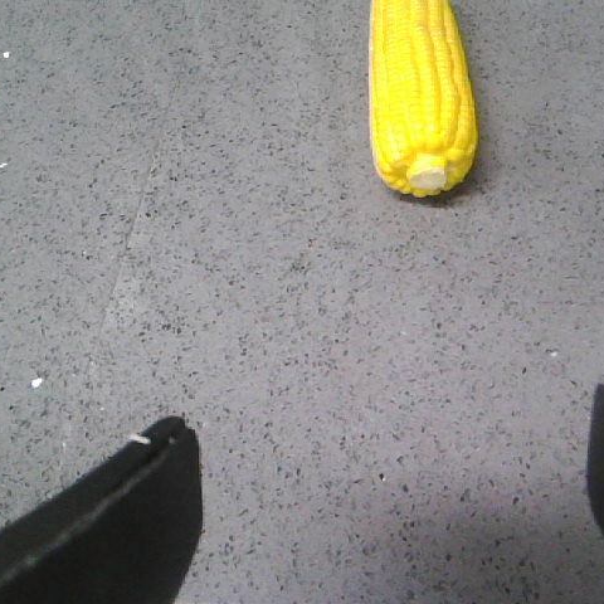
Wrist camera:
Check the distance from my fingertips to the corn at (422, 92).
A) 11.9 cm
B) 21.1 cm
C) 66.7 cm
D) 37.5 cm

B)

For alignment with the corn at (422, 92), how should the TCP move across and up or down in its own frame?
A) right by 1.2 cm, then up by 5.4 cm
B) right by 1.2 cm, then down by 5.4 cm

A)

